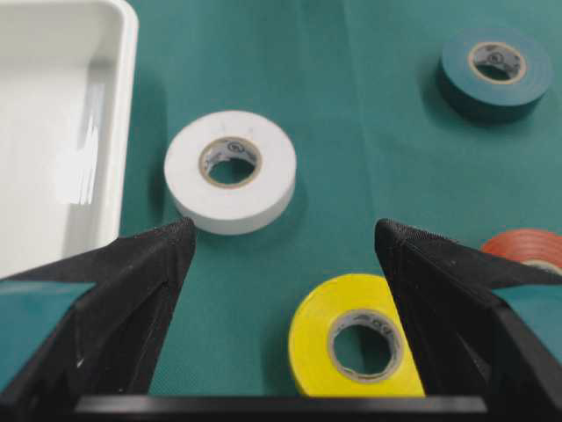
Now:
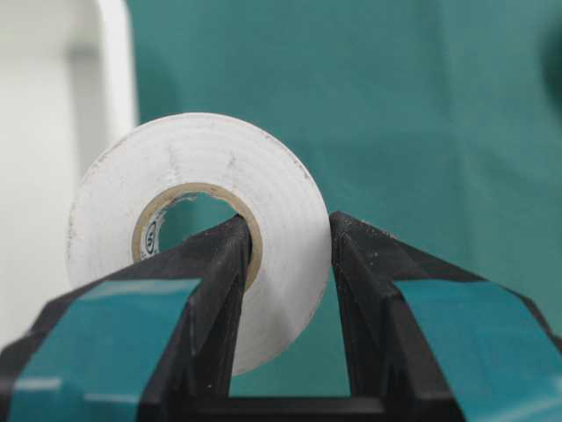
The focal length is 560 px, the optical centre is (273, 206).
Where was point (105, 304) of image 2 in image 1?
on the gripper
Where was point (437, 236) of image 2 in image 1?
[348, 183]
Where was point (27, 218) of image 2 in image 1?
[39, 161]
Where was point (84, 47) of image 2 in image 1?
[103, 60]
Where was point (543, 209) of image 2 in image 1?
[425, 169]
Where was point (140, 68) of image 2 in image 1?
[140, 77]
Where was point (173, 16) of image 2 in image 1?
[167, 49]
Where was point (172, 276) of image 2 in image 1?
on the gripper
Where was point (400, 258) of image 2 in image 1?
on the gripper
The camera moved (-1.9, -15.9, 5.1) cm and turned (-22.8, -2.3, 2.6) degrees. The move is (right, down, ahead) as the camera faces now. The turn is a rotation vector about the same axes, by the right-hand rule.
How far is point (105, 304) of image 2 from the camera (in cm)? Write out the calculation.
Same point in image 1: it moves with the camera, so can't triangulate
Estimated depth: about 8.7 cm
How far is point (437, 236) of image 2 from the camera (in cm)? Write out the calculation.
Same point in image 1: (348, 183)
Lens distortion: small
Without the rotation = (348, 183) rotated by (22.8, 2.3, -2.6) degrees = (374, -62)
Parallax in y = -62 - 236 = -298 px
Pixels from centre = -62 - 206 = -268 px
Depth = (focal length * move down - pixels from centre * move ahead) / parallax = (560 * (-15.9) - (-268) * 5.1) / (-298) = (-8904 - (-1366.8)) / (-298) = -7537.2 / (-298) = 25.3 cm
